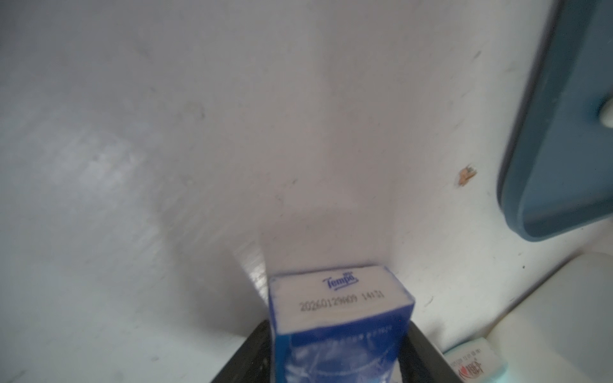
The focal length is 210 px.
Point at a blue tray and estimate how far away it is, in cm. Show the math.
Position in the image: (556, 194)
Edge pixels: (556, 21), (556, 234)
Size in pixels = 234 - 21 = 213 px
Real size ≈ 11.2 cm
Depth = focal length × real size / size in pixels = 210 × 11.2 / 213 = 11.0 cm
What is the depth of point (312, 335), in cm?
6.7
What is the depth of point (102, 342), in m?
0.071
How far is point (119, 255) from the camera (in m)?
0.063
